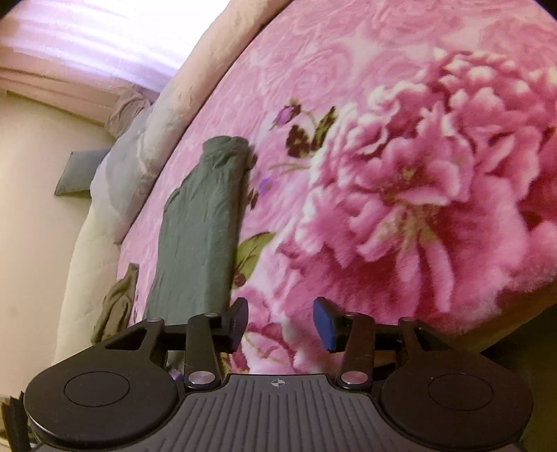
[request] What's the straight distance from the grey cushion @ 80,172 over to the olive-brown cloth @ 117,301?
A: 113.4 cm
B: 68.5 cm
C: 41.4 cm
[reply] A
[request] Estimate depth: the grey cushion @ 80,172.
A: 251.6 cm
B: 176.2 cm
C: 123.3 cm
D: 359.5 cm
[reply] C
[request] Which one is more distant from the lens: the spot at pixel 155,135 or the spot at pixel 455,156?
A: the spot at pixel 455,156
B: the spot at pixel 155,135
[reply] B
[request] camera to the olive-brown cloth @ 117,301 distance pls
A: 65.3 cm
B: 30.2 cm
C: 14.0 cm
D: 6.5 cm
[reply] A
